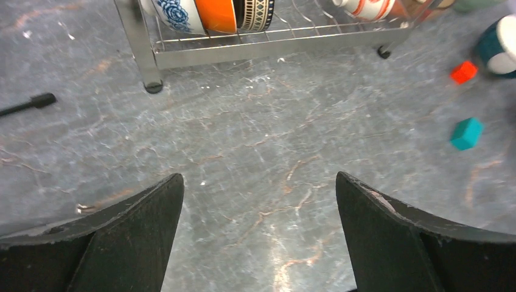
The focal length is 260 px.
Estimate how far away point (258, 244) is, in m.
0.312
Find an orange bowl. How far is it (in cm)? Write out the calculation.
Position in the image: (221, 13)
Opposite edges: (200, 16), (235, 16)
Size in the image = 235 − 200 = 35 px
True size ≈ 3.7 cm
Depth = focal length × true size / size in the image = 260 × 3.7 / 35 = 27.5 cm
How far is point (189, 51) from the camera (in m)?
0.290
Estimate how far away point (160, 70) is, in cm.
35.1
